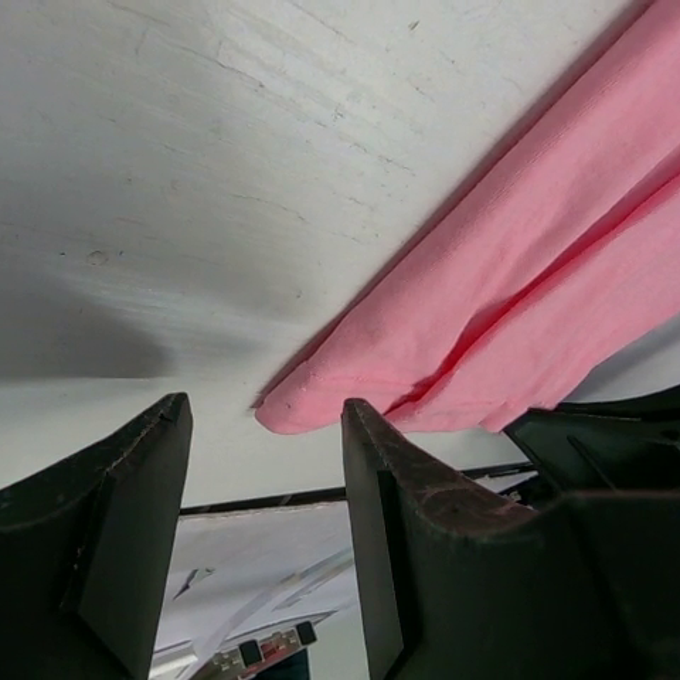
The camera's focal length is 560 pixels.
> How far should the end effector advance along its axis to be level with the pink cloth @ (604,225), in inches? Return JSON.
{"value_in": 2.3}
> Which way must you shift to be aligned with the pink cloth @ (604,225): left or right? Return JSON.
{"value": "right"}
